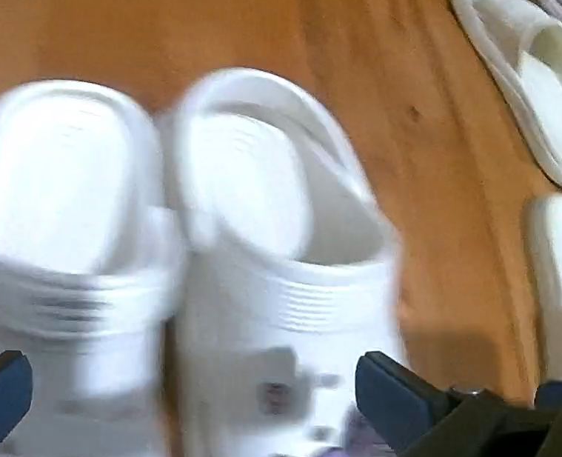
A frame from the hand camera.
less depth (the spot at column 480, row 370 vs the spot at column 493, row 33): The spot at column 480, row 370
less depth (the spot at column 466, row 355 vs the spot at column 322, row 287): The spot at column 322, row 287
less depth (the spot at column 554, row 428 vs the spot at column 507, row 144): The spot at column 554, row 428
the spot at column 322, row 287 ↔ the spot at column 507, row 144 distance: 339mm
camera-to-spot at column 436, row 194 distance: 405mm
